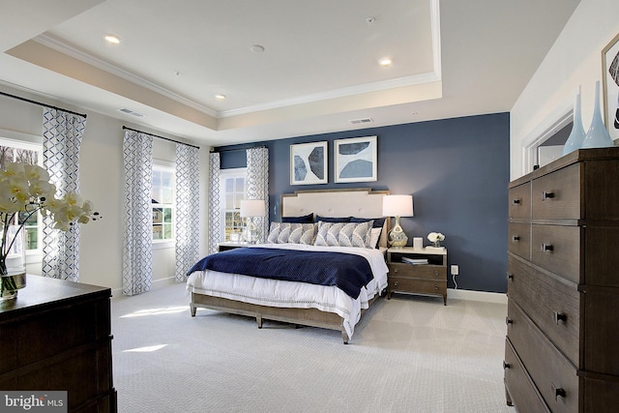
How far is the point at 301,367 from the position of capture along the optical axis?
2455 millimetres

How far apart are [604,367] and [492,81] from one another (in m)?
3.05

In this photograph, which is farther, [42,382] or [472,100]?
[472,100]

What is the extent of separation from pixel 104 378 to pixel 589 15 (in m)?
3.31

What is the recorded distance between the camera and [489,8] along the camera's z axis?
205cm

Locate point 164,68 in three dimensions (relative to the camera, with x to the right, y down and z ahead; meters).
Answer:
(-1.69, -1.62, 3.53)

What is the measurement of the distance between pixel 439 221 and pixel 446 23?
2934 mm

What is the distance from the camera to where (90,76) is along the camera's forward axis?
130 inches

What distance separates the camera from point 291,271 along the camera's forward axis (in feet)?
10.3

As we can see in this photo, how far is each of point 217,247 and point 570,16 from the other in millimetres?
5633

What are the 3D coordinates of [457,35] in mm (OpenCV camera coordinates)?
(1164, -1342, 2369)

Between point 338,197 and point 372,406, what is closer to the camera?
point 372,406

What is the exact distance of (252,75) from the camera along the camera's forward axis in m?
3.74

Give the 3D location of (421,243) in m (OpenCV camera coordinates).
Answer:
(1.64, 0.54, 4.44)

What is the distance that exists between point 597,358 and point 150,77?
4.58 metres

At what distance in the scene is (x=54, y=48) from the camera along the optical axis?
2992 mm

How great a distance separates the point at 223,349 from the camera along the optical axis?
2764 mm

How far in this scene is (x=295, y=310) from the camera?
10.3 ft

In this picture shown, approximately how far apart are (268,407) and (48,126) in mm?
4042

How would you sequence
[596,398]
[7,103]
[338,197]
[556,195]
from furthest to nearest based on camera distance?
[338,197], [7,103], [556,195], [596,398]

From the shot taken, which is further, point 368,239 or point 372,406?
point 368,239

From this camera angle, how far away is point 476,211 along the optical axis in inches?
170

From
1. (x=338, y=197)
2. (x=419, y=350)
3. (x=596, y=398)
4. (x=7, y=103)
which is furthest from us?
(x=338, y=197)
